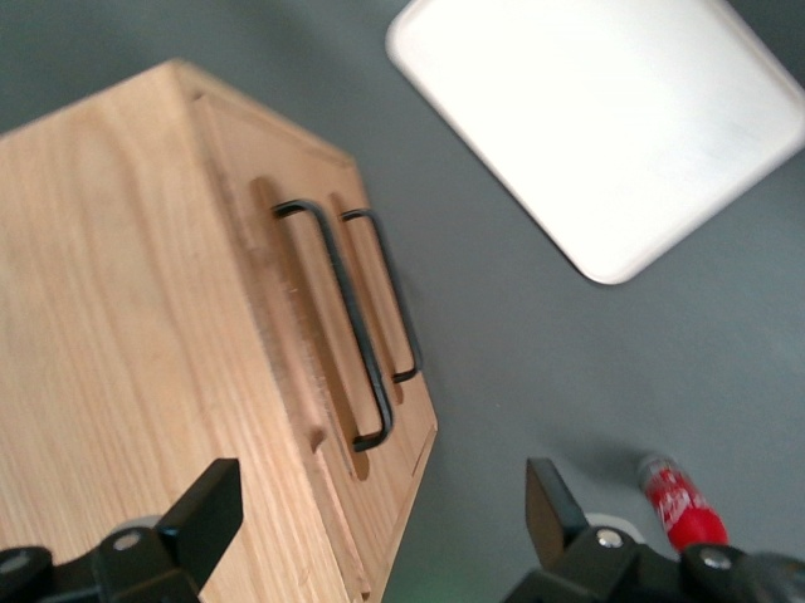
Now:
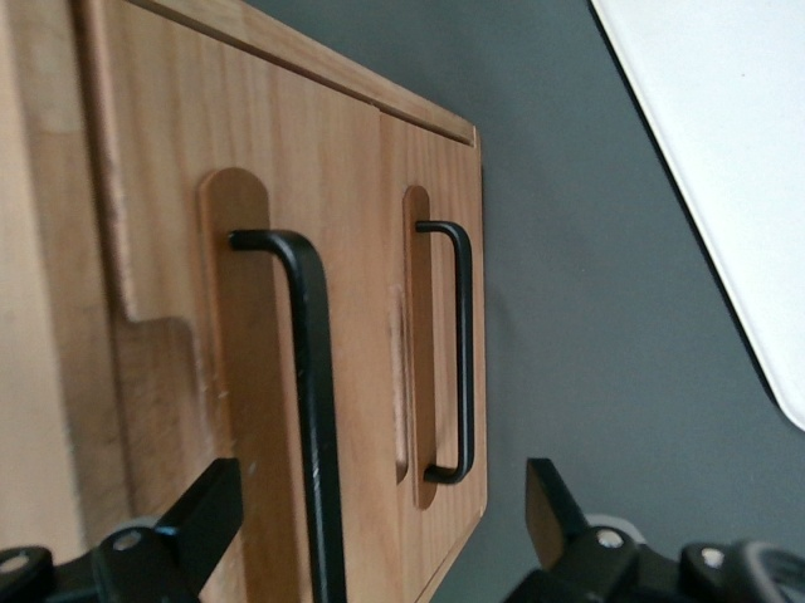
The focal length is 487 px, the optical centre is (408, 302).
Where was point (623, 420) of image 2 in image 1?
[504, 322]
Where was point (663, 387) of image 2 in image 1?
[520, 291]
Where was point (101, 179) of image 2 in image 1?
[225, 184]
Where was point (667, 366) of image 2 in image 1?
[517, 276]
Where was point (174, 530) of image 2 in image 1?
on the gripper
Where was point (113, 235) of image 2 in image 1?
[237, 209]
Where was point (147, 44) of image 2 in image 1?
[222, 123]
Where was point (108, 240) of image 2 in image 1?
[235, 212]
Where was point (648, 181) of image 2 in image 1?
[468, 165]
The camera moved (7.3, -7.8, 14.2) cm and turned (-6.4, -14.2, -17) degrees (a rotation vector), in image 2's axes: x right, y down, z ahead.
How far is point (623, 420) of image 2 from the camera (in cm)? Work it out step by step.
Match in image 1: (504, 322)
Lens distortion: small
Corrected for the turn = (504, 322) rotated by (6.4, 14.2, 17) degrees = (634, 316)
Parallax in y = 316 − 420 = -104 px
Pixels from centre = 316 − 302 = 14 px
Depth = (focal length × move down − pixels from centre × move ahead) ÷ parallax = (487 × (-7.8) − 14 × 14.2) ÷ (-104) = (-3798.6 − 198.8) ÷ (-104) = -3997.4 ÷ (-104) = 38.4 cm
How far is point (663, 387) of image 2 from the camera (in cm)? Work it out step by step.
Match in image 1: (520, 291)
Lens distortion: small
Corrected for the turn = (520, 291) rotated by (6.4, 14.2, 17) degrees = (664, 289)
Parallax in y = 289 − 387 = -98 px
Pixels from centre = 289 − 302 = -13 px
Depth = (focal length × move down − pixels from centre × move ahead) ÷ parallax = (487 × (-7.8) − (-13) × 14.2) ÷ (-98) = (-3798.6 − (-184.6)) ÷ (-98) = -3614 ÷ (-98) = 36.9 cm
